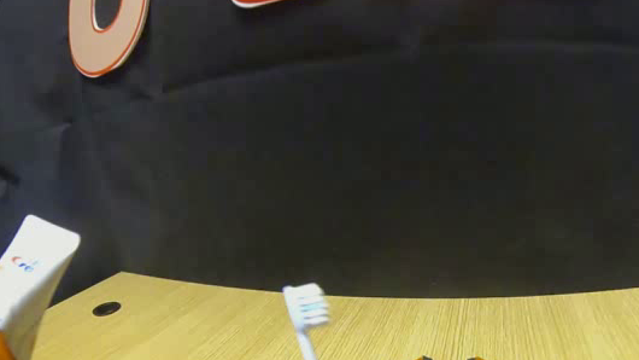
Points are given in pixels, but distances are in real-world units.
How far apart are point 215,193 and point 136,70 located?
0.747 feet

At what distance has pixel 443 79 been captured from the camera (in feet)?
1.07

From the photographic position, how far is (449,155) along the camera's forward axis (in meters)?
0.35

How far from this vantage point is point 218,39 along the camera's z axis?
0.41 m

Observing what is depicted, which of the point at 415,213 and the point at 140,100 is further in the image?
the point at 140,100

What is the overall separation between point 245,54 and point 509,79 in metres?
0.27

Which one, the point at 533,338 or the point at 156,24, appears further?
the point at 156,24

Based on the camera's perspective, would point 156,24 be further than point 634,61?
Yes

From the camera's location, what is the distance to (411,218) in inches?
15.49

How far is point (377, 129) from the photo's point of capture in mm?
372

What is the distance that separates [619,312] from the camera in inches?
11.23

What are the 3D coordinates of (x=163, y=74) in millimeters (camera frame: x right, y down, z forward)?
(-213, -151, 460)

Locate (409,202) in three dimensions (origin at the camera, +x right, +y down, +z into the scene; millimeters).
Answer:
(92, 26, 387)

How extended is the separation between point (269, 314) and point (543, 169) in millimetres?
371

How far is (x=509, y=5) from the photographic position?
0.27 metres

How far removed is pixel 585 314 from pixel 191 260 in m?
0.53

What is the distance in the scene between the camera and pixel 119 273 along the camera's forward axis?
0.64 metres

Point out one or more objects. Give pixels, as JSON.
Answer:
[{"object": "toothbrush", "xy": [309, 347]}, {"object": "toothpaste", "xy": [17, 298]}]
